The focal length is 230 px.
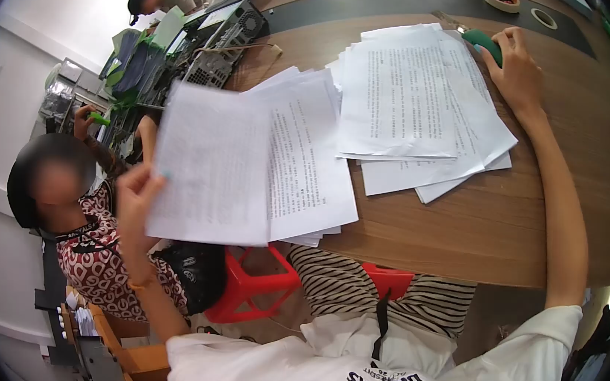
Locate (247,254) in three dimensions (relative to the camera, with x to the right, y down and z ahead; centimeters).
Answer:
(-30.3, 33.8, 115.2)

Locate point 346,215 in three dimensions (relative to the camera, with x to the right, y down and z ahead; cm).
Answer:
(4.6, 2.8, 25.1)

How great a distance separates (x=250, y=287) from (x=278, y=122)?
612 millimetres

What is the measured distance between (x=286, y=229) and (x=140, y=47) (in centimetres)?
87.8

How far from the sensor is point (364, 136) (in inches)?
11.05

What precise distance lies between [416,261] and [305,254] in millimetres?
362

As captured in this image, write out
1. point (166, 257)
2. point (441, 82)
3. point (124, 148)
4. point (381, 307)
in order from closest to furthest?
point (441, 82), point (381, 307), point (124, 148), point (166, 257)

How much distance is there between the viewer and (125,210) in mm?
202

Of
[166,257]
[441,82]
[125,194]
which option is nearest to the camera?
[125,194]

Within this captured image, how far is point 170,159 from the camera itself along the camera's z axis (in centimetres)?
24.6

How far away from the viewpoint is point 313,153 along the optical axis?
304 mm

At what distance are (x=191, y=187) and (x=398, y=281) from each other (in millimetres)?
472

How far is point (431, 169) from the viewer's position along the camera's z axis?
235 millimetres

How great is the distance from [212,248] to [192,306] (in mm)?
210

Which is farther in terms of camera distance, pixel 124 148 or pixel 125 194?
pixel 124 148

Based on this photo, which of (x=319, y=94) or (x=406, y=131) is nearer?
(x=406, y=131)

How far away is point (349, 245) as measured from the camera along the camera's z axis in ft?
0.868

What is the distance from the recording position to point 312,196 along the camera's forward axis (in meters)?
0.281

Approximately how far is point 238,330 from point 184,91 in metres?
1.294

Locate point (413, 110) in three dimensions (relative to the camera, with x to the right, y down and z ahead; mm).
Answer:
(140, -102, 259)

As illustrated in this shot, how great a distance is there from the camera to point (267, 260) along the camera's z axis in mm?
1132

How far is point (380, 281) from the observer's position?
1.630ft

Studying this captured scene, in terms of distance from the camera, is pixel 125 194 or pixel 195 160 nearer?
pixel 125 194
